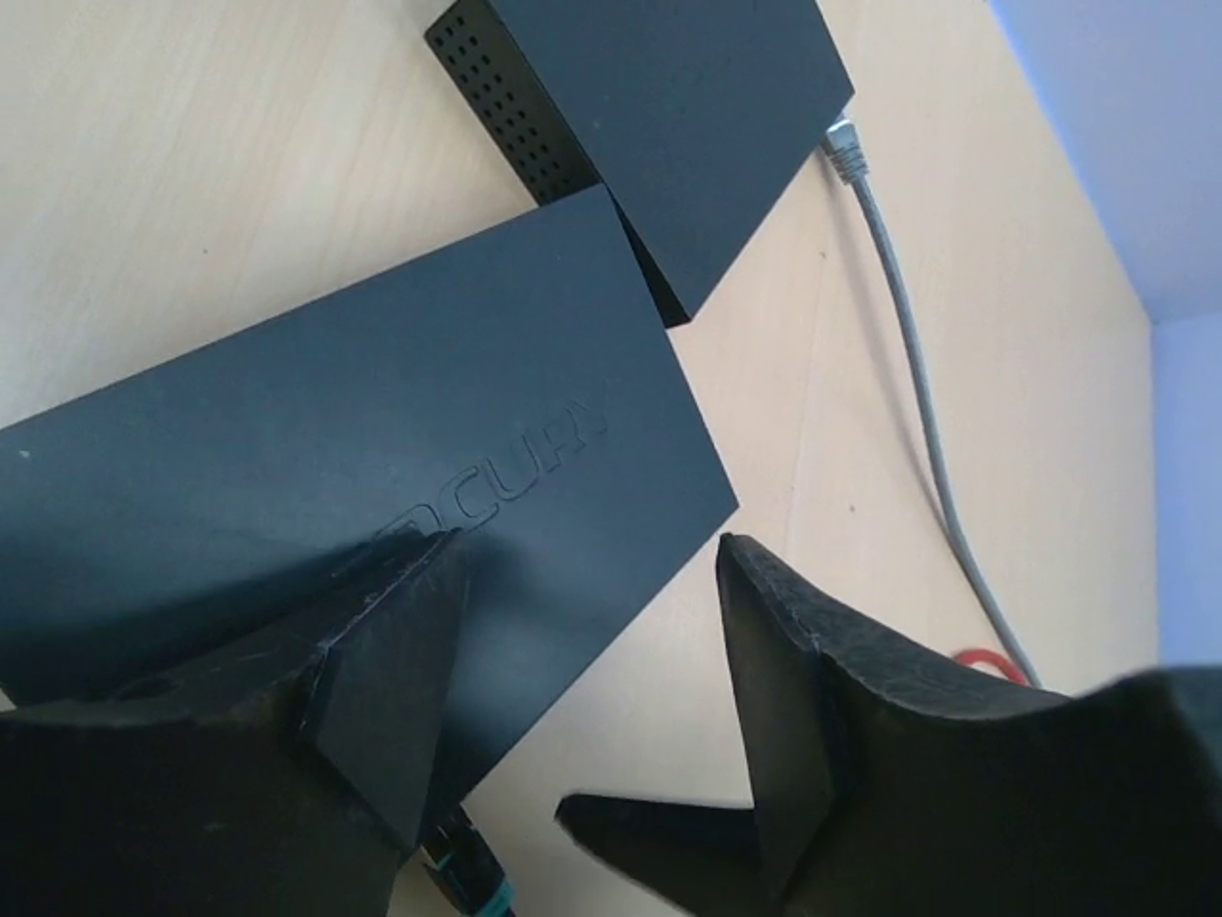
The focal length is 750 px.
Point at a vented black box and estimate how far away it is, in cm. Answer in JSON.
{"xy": [489, 390], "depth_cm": 15.7}
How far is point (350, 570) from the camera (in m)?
0.133
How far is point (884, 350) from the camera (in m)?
0.348
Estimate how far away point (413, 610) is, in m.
0.117
